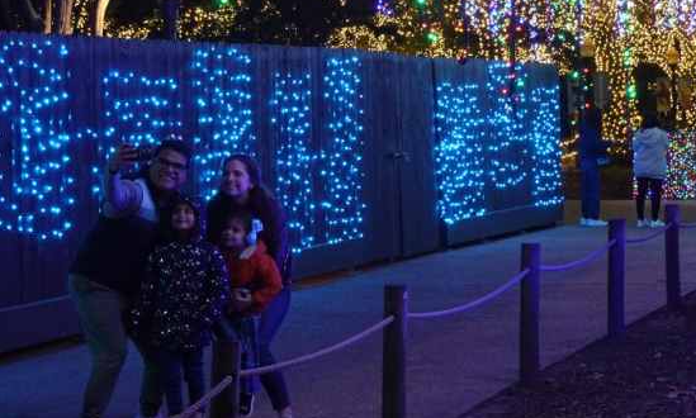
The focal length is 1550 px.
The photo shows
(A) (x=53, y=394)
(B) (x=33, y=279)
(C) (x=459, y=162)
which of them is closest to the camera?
(A) (x=53, y=394)

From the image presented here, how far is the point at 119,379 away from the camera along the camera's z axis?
10302 millimetres

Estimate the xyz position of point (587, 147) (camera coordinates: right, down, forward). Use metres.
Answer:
(3.69, -0.95, 24.03)

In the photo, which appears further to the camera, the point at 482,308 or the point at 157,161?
the point at 482,308

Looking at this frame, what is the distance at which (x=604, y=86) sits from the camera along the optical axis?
1380 inches

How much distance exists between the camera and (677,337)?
1193cm

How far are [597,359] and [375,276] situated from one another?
6431 mm

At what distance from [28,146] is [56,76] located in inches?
26.4

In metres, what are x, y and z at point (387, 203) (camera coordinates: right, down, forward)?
(0.47, -0.07, 18.74)

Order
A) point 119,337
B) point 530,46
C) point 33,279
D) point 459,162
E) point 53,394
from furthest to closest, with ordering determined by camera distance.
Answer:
point 530,46 > point 459,162 > point 33,279 > point 53,394 > point 119,337

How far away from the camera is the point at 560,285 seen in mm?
15808

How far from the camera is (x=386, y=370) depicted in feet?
25.8

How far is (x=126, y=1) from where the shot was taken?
2791 centimetres

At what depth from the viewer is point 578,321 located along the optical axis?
515 inches

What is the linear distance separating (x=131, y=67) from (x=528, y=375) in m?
4.69

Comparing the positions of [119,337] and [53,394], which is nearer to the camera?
[119,337]

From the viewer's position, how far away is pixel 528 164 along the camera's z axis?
24.4 meters

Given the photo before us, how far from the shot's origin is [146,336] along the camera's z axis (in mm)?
8129

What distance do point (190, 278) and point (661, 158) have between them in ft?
54.7

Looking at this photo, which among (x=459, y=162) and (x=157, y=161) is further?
(x=459, y=162)

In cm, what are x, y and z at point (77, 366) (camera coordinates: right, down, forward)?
(-190, 111, 1090)

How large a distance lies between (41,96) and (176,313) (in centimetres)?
421

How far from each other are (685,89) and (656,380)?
99.4 feet
